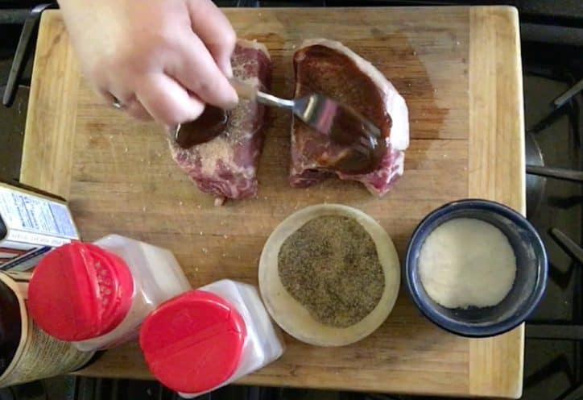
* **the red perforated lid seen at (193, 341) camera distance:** 0.728 metres
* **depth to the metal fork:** 0.831 metres
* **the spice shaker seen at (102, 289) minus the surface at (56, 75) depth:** -0.175 metres
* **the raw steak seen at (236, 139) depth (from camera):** 0.847 metres
